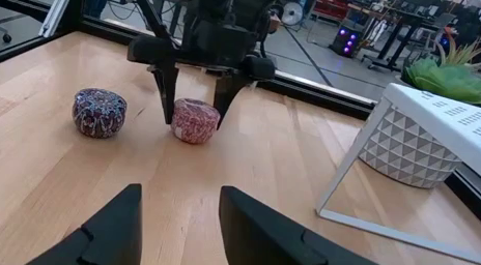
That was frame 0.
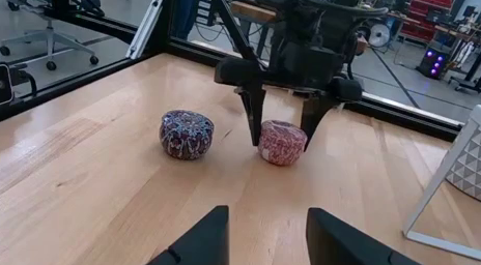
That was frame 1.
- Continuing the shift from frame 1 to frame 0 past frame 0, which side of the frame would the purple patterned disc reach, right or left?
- Left
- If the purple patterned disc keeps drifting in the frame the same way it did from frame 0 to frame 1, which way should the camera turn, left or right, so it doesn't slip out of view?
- Right
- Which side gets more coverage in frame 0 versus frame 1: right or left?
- Right
